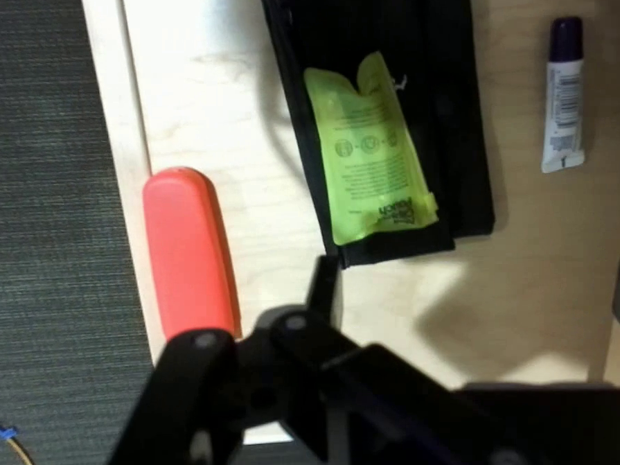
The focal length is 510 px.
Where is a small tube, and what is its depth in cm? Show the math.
Location: (564, 104)
Edge pixels: (563, 17), (563, 169)
Apparent size = 169 - 17 = 152 px
True size ≈ 8.3 cm
Depth = focal length · true size / apparent size = 510 · 8.3 / 152 = 27.8 cm
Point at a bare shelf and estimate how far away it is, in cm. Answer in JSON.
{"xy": [529, 250], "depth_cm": 32.5}
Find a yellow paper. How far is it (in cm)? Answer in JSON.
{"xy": [373, 163], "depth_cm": 26.6}
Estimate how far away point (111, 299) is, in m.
1.12
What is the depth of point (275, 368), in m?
0.11
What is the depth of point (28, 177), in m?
1.00
